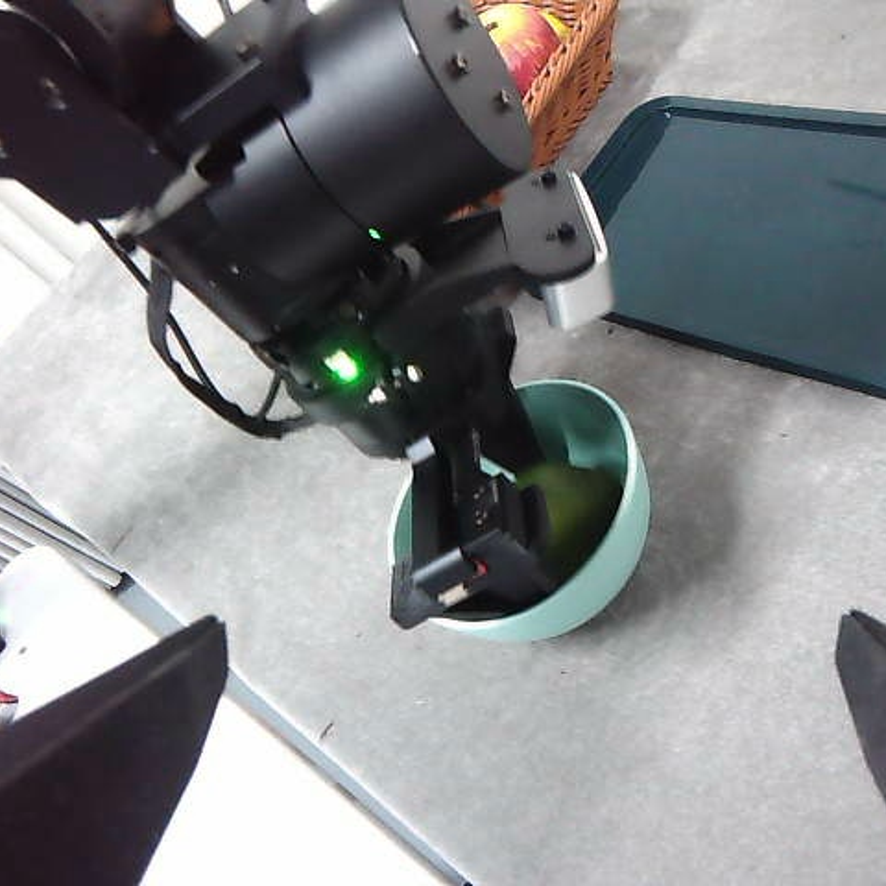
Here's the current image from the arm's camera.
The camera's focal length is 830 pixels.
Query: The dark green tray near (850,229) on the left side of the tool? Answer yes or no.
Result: no
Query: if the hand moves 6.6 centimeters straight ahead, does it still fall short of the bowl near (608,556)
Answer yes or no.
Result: yes
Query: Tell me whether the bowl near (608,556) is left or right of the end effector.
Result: right
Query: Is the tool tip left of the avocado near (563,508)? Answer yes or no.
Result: yes
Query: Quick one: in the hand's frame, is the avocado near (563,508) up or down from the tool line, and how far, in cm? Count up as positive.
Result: -7.4
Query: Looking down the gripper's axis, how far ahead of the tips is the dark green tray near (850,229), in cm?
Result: 32.2
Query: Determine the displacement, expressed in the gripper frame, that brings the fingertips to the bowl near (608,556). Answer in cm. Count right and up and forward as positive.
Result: (2.7, -7.6, 16.2)
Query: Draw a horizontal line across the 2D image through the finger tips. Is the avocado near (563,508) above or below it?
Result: above
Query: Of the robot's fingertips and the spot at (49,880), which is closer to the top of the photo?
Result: the robot's fingertips
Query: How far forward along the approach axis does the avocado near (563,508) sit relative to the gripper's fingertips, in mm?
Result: 197
